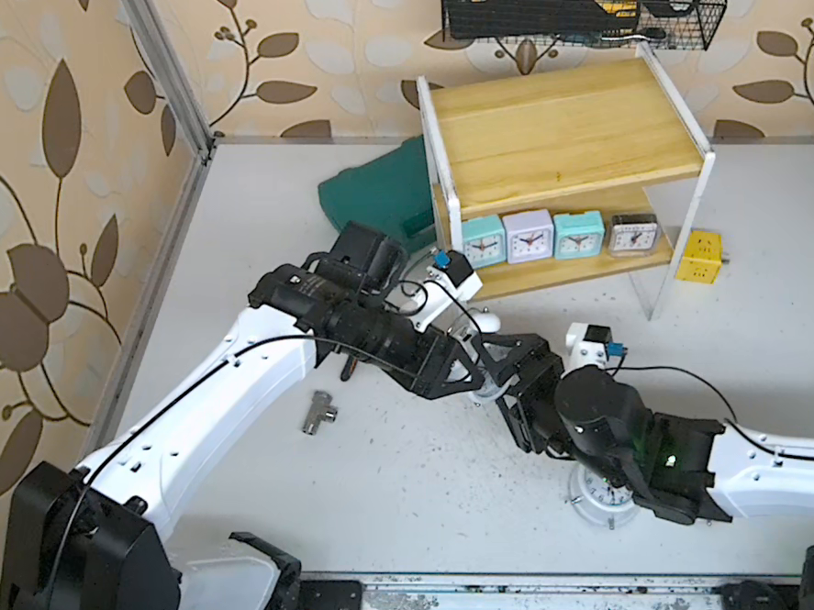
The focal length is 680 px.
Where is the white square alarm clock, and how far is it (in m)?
(528, 236), 0.844 m
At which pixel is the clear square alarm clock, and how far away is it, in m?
(637, 233), 0.847 m
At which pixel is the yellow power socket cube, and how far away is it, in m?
(702, 259), 1.002 m
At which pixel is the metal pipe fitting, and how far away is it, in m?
(322, 408), 0.898 m
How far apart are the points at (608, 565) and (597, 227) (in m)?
0.398
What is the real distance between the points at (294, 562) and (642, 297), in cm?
59.3
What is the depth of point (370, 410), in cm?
91.6
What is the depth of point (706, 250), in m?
1.008
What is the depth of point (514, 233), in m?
0.830
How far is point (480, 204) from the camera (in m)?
0.714
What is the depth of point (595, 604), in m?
0.765
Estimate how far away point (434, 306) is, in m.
0.702
